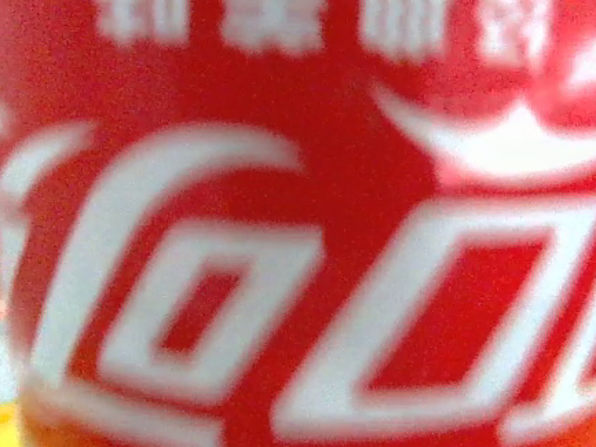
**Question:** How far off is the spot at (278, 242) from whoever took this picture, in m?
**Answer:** 0.048 meters

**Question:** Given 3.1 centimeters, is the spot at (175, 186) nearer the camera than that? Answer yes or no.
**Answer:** no

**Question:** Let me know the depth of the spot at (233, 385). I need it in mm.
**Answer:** 49 millimeters

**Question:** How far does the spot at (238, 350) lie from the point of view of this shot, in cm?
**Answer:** 4.9 centimeters

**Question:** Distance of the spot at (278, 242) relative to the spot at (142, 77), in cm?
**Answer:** 1.9 centimeters

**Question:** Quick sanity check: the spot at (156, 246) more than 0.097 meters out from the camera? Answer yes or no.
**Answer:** no

